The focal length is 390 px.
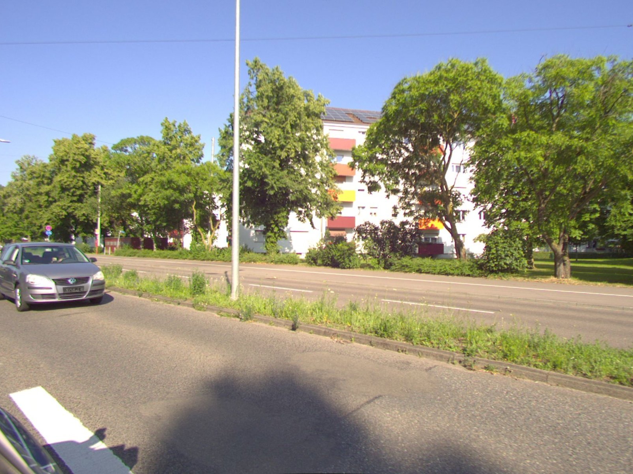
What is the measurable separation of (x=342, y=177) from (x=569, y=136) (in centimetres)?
2882

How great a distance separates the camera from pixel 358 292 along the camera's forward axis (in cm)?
1147

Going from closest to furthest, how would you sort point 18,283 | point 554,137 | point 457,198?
point 18,283
point 554,137
point 457,198

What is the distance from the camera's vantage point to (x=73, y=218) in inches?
2320

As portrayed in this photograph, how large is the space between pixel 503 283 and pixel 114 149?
133 feet

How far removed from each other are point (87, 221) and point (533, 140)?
6271 cm

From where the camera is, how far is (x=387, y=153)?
21142 millimetres

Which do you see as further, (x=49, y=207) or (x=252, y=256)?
(x=49, y=207)

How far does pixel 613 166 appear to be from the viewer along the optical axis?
13.3m

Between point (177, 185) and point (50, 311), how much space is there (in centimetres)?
2669

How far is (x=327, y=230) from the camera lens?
40.6m

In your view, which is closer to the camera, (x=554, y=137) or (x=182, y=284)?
(x=182, y=284)

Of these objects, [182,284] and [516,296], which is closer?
[182,284]

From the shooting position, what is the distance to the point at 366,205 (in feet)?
139

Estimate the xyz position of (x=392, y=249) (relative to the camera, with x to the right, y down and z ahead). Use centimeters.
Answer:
(446, 71, 2286)

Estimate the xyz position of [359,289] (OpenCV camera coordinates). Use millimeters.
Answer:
(1372, 1650, 12633)

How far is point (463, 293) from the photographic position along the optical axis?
39.4 feet

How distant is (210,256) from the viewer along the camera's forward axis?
104ft

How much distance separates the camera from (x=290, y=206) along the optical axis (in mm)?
27884

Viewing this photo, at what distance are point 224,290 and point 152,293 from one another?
1.97 meters

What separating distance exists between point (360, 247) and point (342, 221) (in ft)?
61.7

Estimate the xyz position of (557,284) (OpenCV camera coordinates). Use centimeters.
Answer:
(837, 161, 1344)

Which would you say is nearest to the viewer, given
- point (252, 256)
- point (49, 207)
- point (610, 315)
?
point (610, 315)
